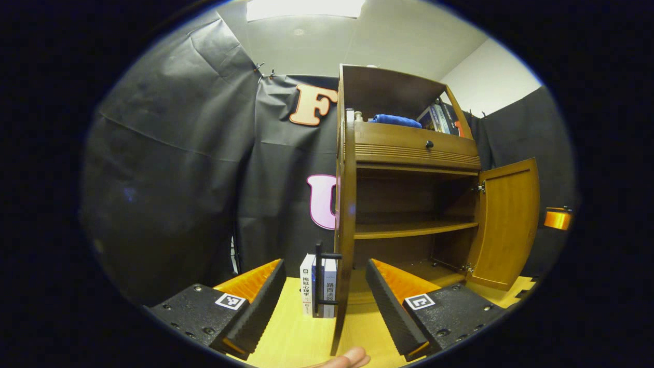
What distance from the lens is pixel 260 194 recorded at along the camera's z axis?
0.634 m

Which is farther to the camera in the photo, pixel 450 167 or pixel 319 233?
pixel 319 233

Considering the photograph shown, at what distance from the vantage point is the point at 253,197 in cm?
60.9

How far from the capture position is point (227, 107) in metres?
0.472

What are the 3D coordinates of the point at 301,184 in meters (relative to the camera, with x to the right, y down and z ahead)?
(-0.121, 0.000, 0.787)

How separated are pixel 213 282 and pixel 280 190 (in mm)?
533

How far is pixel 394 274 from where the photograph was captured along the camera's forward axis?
10.7cm

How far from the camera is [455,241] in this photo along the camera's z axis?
1.795 ft

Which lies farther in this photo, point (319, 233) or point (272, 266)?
point (319, 233)

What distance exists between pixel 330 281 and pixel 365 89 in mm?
950

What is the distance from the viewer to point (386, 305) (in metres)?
0.074

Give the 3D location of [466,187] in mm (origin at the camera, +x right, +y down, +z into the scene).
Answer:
(583, 14, 510)

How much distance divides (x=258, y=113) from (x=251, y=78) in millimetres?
251

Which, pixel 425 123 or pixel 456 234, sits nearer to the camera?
pixel 456 234

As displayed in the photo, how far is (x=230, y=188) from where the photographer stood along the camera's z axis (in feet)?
1.652

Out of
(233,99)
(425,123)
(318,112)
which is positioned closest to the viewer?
(233,99)

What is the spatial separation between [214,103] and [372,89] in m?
0.733

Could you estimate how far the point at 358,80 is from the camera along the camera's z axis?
66.1 cm

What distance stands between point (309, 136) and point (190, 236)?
2.350 feet

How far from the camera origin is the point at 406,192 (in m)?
0.770

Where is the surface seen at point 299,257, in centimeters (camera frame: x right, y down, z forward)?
(-13.3, 40.9, 73.2)

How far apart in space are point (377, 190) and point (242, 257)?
2.308 feet

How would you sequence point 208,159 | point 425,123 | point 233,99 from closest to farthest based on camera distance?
point 208,159 → point 233,99 → point 425,123
